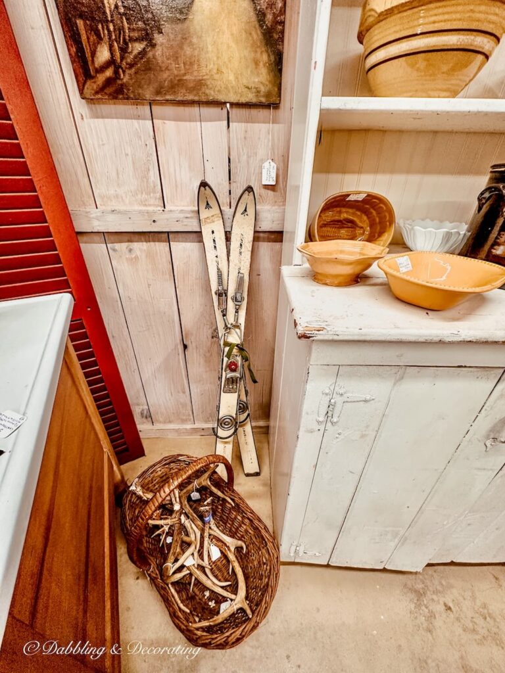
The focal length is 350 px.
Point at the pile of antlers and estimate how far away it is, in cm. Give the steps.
Location: (197, 548)
Edge pixels: (173, 489), (225, 618)
Size in pixels = sqrt((225 - 173)**2 + (618 - 489)**2) = 139 px
True size ~ 47.1 cm
Distance = focal length * true size / size in pixels = 350 * 47.1 / 139 = 118.6 cm
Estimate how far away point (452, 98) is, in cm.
82.9
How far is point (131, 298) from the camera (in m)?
1.34
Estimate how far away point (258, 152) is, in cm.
114.5
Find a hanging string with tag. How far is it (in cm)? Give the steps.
Location: (269, 162)
Edge pixels: (268, 185), (271, 105)
Size in pixels = sqrt((271 - 268)**2 + (185 - 105)**2) = 80 px
True size ~ 26.7 cm
Distance = focal length * true size / size in pixels = 350 * 26.7 / 80 = 116.8 cm
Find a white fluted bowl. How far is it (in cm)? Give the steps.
Location: (433, 234)
Edge pixels: (400, 230), (467, 238)
Size in pixels = sqrt((467 - 400)**2 + (238 - 230)**2) = 67 px
True size ~ 20.3 cm
Distance = focal length * true size / size in pixels = 350 * 20.3 / 67 = 106.0 cm
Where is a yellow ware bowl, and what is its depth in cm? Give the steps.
Location: (340, 259)
Edge pixels: (308, 262), (386, 253)
Size in pixels = sqrt((386 - 308)**2 + (262 - 253)**2) = 79 px
True size ~ 20.1 cm
Distance = focal length * true size / size in pixels = 350 * 20.1 / 79 = 89.1 cm
